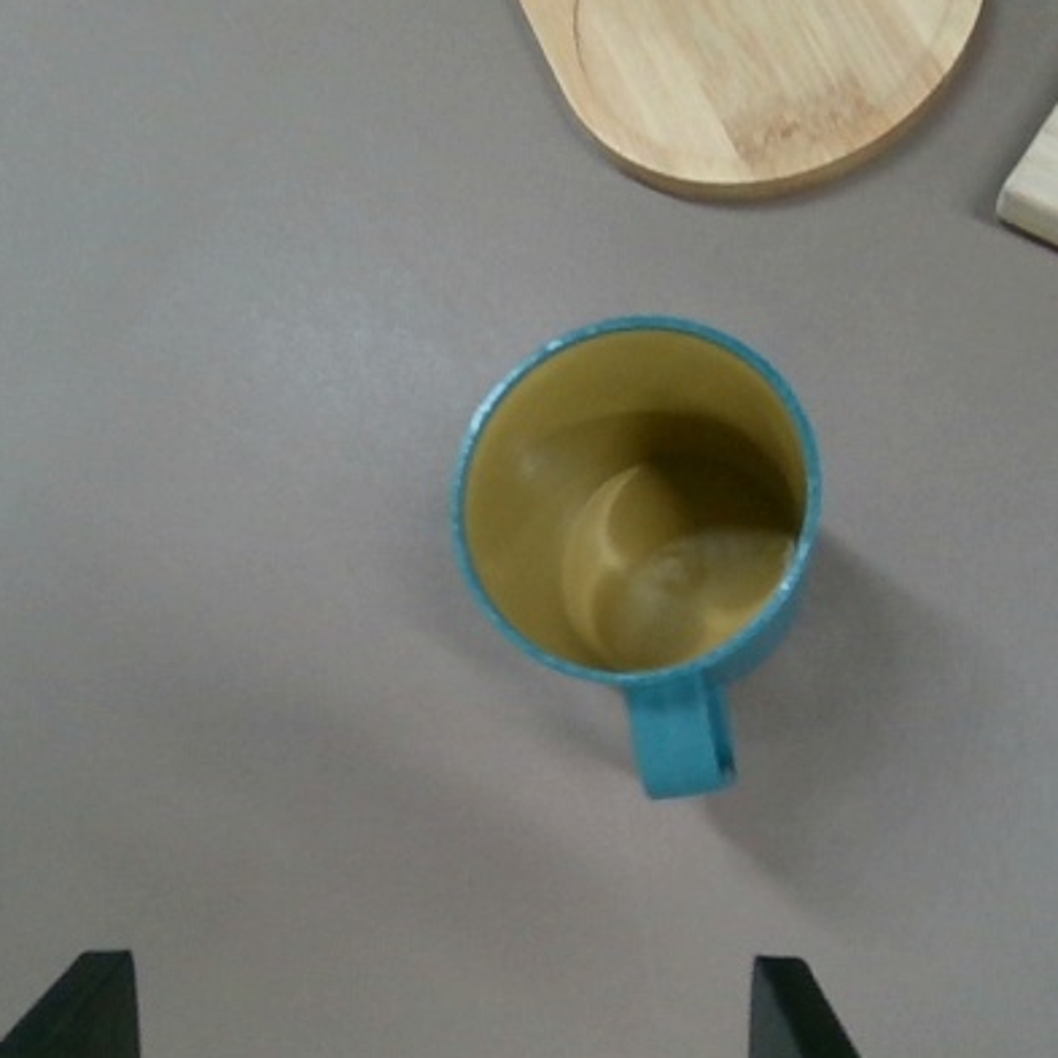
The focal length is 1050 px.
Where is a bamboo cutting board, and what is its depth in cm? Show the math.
Position in the image: (725, 79)
Edge pixels: (555, 80), (946, 80)
Size in the image = 946 − 555 = 391 px
True size ≈ 12.3 cm
Depth = focal length × true size ÷ size in the image = 1050 × 12.3 ÷ 391 = 33.0 cm
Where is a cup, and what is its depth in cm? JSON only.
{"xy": [636, 483], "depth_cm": 32.4}
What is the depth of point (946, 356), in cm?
30.9
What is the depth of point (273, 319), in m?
0.375
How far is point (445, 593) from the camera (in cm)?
34.0
